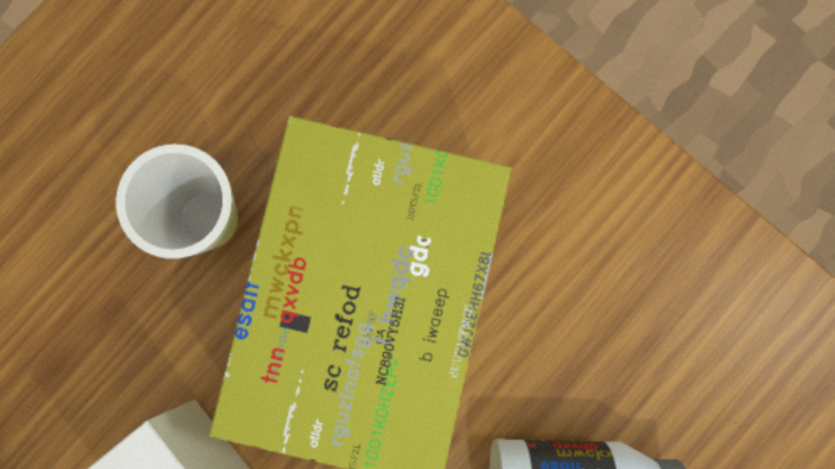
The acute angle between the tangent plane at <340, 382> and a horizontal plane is 0°.
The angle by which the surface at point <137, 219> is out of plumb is 9°.
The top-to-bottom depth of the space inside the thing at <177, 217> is 0.06 m.
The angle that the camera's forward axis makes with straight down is 7°.
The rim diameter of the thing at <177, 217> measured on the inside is 0.05 m.
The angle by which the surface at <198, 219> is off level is 0°.
